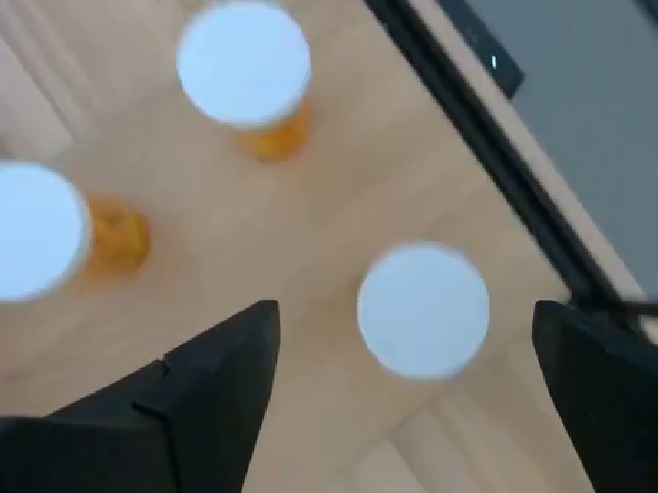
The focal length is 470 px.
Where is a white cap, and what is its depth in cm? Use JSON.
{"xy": [13, 235], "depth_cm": 15.2}
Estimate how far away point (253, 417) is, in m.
0.088
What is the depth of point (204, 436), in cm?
6.8
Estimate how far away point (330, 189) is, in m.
0.228
